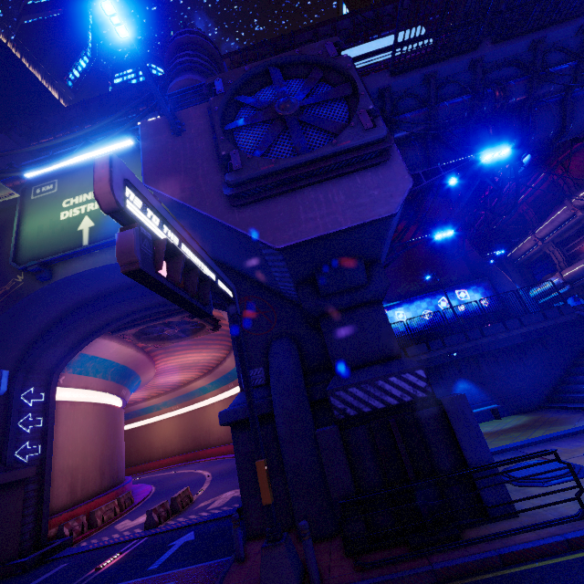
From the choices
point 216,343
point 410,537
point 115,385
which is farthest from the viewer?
point 216,343

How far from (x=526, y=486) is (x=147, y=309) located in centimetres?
1920

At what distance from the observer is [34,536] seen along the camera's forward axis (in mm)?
14781

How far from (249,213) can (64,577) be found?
1493 centimetres

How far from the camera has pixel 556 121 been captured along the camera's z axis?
10719mm

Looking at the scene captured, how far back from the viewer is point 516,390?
17359mm

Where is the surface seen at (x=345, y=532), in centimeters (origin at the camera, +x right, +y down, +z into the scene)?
(126, 569, 691)

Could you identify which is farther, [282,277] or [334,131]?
[282,277]

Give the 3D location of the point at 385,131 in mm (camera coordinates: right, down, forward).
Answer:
(2241, -3837, 6996)

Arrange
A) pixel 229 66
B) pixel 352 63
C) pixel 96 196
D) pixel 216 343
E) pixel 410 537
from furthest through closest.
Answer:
pixel 229 66 → pixel 216 343 → pixel 352 63 → pixel 410 537 → pixel 96 196

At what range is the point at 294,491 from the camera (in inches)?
333

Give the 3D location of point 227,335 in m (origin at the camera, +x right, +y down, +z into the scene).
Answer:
(-6.33, 4.26, 28.72)

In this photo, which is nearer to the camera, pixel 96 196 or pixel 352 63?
pixel 96 196

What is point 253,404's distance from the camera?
7.59 m

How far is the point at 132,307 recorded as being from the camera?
18.0 meters

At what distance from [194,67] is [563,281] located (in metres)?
33.1

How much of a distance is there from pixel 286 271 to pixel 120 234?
5350 millimetres

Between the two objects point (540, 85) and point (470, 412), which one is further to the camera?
point (540, 85)

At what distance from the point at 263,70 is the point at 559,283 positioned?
32.0m

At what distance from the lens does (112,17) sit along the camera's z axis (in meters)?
6.82

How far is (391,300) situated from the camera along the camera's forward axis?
27500 mm

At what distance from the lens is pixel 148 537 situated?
42.8 ft

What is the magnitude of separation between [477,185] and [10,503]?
3212cm
